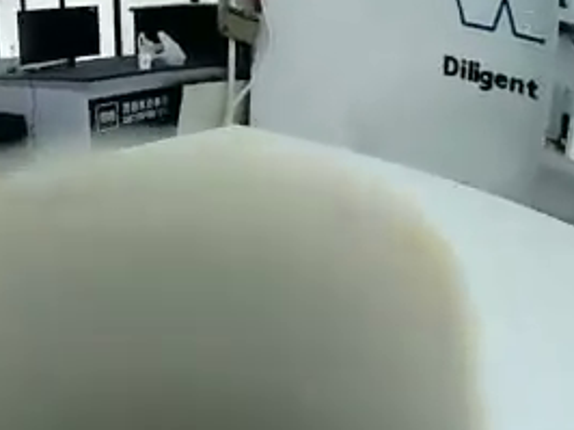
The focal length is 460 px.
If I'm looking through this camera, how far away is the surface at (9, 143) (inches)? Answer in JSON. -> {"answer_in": 79.6}
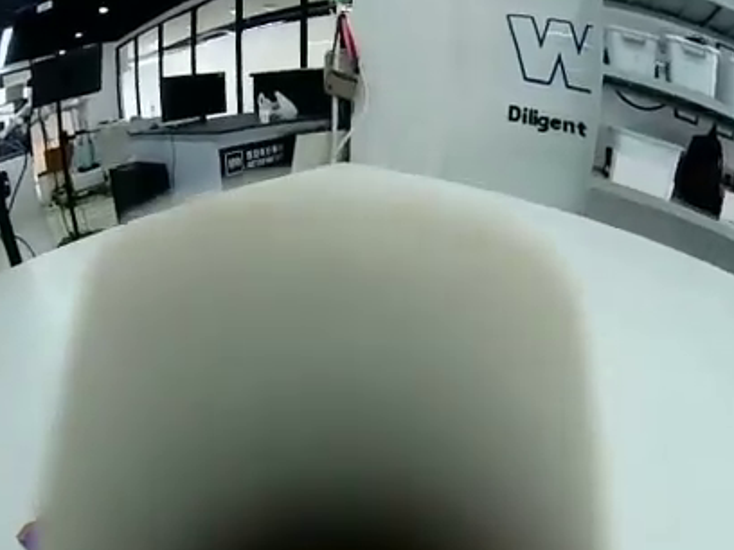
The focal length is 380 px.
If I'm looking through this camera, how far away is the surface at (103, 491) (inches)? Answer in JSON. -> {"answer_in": 6.6}
